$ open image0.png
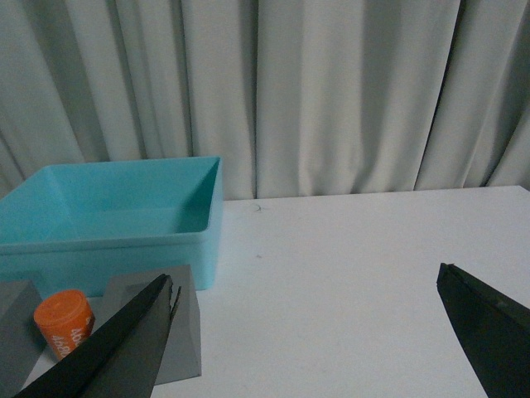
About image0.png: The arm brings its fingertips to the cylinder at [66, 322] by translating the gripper 20.3 centimeters left, 19.0 centimeters down and 14.1 centimeters forward.
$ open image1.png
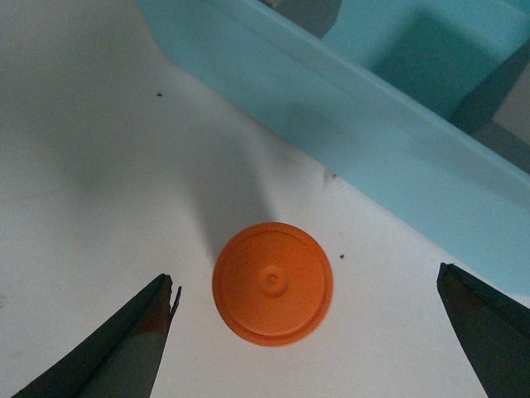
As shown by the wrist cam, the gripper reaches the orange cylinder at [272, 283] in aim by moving down.
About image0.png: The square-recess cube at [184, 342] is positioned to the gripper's left.
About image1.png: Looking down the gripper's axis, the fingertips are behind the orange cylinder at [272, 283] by 1.6 centimeters.
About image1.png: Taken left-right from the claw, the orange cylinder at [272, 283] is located 0.5 centimeters left.
